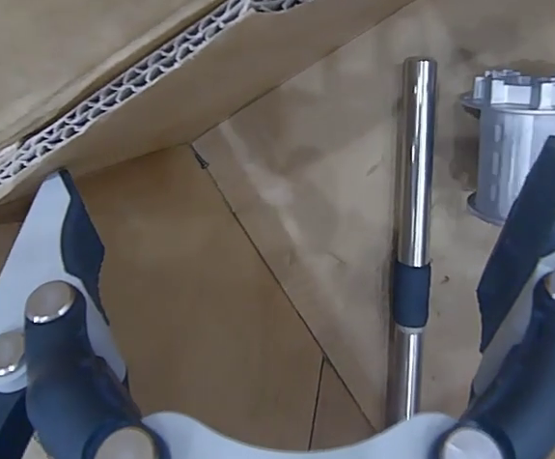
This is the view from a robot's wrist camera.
Question: Camera-to-spot at pixel <547, 317> range in cm? A rough figure will do. Digits only.
Answer: 7

Question: Camera-to-spot at pixel <83, 356> range in cm? A rough figure will do. Digits only.
Answer: 8

Question: Camera-to-spot at pixel <41, 314> range in cm? A rough figure will do. Digits only.
Answer: 9

Question: Camera-to-spot at pixel <411, 444> range in cm? A rough figure will do. Digits only.
Answer: 7

